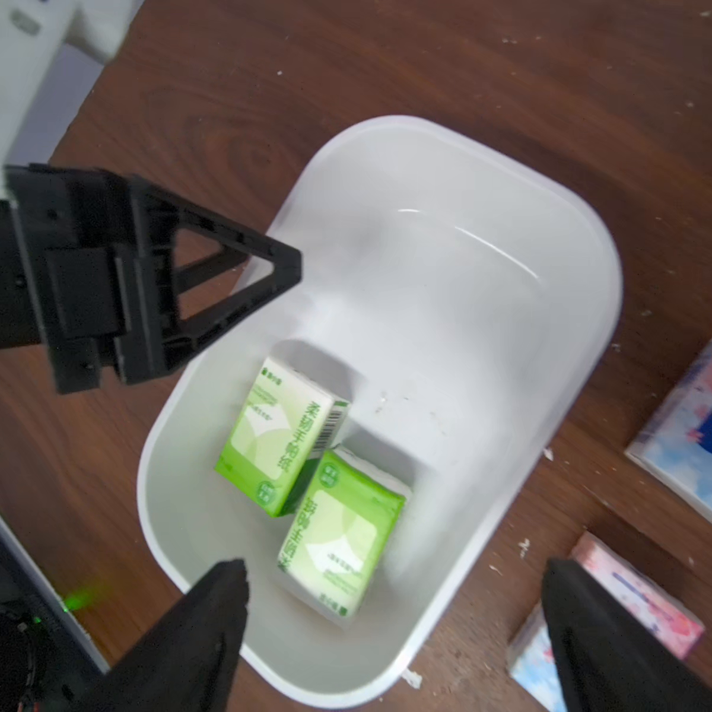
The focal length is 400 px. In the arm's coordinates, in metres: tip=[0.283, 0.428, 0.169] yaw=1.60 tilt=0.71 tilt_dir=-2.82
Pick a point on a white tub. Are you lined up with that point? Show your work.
White tub: at (453, 307)
Where the gripper would land if it went straight down: (444, 505)
Gap right in the image ≈ 0.008 m
Gap up in the image ≈ 0.110 m
Image right, in the arm's axes = (cos(yaw), sin(yaw)) = (cos(1.60), sin(1.60)) = (-0.029, 1.000)
Image up, in the arm's axes = (-sin(yaw), cos(yaw)) = (-1.000, -0.029)
Move = gap right × image right + gap up × image up = 0.008 × (-0.029, 1.000) + 0.110 × (-1.000, -0.029) = (-0.110, 0.005) m
New position = tip + move = (0.283, 0.428) + (-0.110, 0.005) = (0.173, 0.433) m
Length of the move = √((-0.110)² + 0.005²) = 0.110 m
Lined up (within 0.02 m)? 0.110 ≥ 0.02, so no
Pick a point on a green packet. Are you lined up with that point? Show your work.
Green packet: at (291, 419)
Where the gripper would land if it went straight down: (444, 505)
Gap right in the image ≈ -0.085 m
Gap up in the image ≈ 0.045 m
Image right, in the arm's axes = (cos(yaw), sin(yaw)) = (cos(1.60), sin(1.60)) = (-0.029, 1.000)
Image up, in the arm's axes = (-sin(yaw), cos(yaw)) = (-1.000, -0.029)
Move = gap right × image right + gap up × image up = -0.085 × (-0.029, 1.000) + 0.045 × (-1.000, -0.029) = (-0.043, -0.086) m
New position = tip + move = (0.283, 0.428) + (-0.043, -0.086) = (0.240, 0.342) m
Length of the move = √((-0.043)² + (-0.086)²) = 0.096 m
Lined up (within 0.02 m)? 0.096 ≥ 0.02, so no
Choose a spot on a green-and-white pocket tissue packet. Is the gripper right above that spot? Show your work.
Green-and-white pocket tissue packet: at (354, 500)
Where the gripper would land if it went straight down: (444, 505)
Gap right in the image ≈ -0.046 m
Gap up in the image ≈ 0.004 m
Image right, in the arm's axes = (cos(yaw), sin(yaw)) = (cos(1.60), sin(1.60)) = (-0.029, 1.000)
Image up, in the arm's axes = (-sin(yaw), cos(yaw)) = (-1.000, -0.029)
Move = gap right × image right + gap up × image up = -0.046 × (-0.029, 1.000) + 0.004 × (-1.000, -0.029) = (-0.003, -0.046) m
New position = tip + move = (0.283, 0.428) + (-0.003, -0.046) = (0.280, 0.382) m
Length of the move = √((-0.003)² + (-0.046)²) = 0.046 m
Lined up (within 0.02 m)? 0.046 ≥ 0.02, so no
